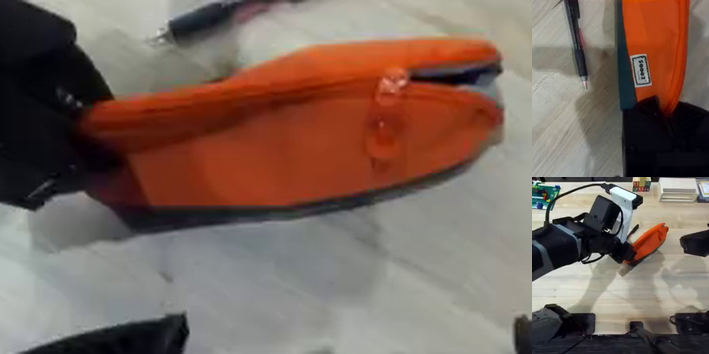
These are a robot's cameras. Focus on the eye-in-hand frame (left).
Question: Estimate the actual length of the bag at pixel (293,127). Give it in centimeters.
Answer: about 19.4 cm

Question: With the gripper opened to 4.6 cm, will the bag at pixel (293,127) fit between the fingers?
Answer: no

